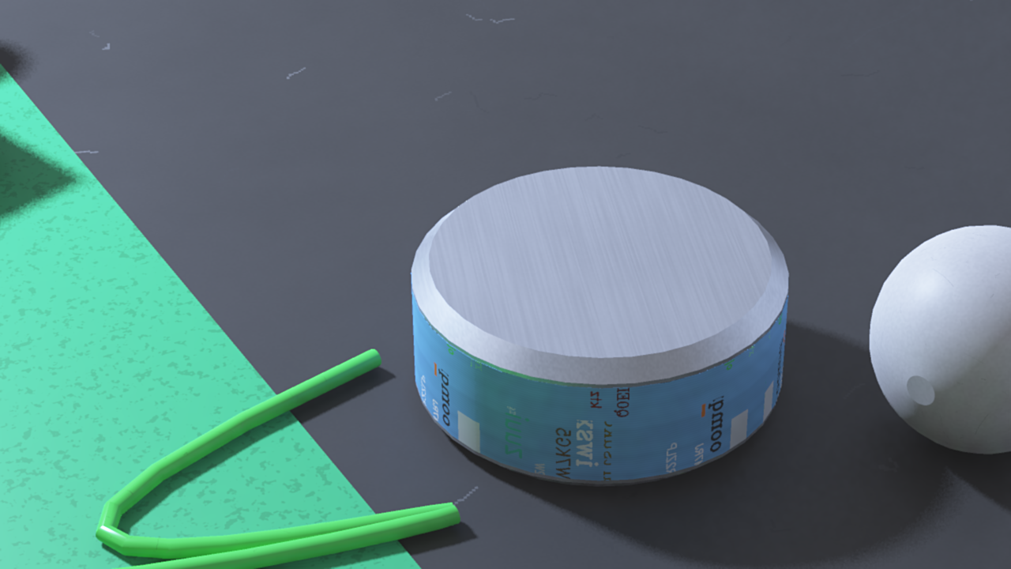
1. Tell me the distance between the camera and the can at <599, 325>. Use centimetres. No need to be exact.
50 centimeters
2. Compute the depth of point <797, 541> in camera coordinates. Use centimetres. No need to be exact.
49 centimeters
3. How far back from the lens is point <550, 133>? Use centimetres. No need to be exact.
63 centimeters
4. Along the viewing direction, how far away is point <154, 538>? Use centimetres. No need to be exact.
49 centimeters
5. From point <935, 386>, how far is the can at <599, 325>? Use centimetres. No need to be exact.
7 centimeters
